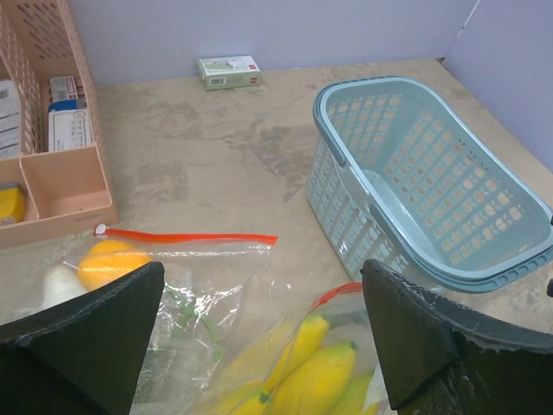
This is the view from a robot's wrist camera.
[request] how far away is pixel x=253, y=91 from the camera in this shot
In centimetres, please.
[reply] approximately 67.4cm
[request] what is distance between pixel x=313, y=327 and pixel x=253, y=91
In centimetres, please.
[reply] approximately 54.5cm
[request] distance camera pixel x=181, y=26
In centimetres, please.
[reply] approximately 59.2cm
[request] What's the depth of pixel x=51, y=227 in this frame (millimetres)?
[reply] approximately 415mm
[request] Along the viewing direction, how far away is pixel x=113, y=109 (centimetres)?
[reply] approximately 58.2cm
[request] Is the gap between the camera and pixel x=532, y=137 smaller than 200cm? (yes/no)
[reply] yes
